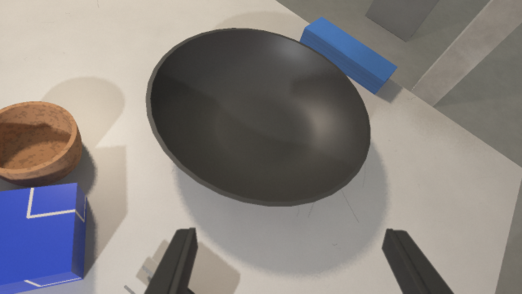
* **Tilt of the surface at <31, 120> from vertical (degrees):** 8
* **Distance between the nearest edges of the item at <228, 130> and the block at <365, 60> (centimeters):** 5.5
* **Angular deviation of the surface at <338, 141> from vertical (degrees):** 45
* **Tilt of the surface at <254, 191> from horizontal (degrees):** 41
